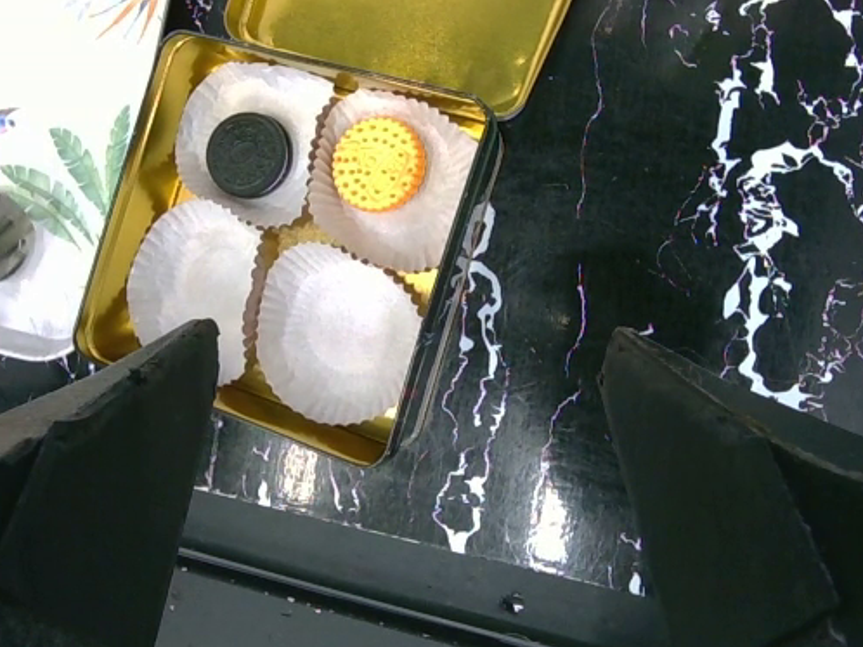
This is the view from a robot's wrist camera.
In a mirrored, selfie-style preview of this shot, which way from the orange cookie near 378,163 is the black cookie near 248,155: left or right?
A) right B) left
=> A)
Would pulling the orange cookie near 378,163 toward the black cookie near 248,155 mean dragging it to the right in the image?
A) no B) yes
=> A)
